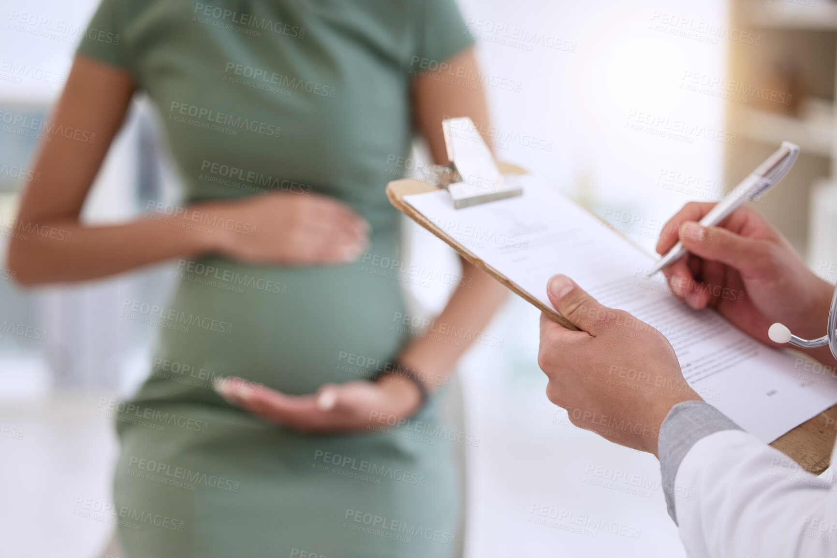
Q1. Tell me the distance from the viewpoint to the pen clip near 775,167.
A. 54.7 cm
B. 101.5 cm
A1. A. 54.7 cm

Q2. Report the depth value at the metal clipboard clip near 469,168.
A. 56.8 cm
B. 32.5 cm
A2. A. 56.8 cm

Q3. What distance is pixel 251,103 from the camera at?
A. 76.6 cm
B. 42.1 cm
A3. A. 76.6 cm

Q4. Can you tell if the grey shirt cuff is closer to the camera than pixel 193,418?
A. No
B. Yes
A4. B. Yes

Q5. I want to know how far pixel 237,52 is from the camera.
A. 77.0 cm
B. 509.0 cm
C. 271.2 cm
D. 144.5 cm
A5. A. 77.0 cm

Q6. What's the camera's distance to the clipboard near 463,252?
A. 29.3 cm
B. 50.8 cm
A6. B. 50.8 cm

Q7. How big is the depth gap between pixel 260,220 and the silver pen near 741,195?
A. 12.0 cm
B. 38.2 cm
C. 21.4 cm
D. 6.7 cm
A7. C. 21.4 cm

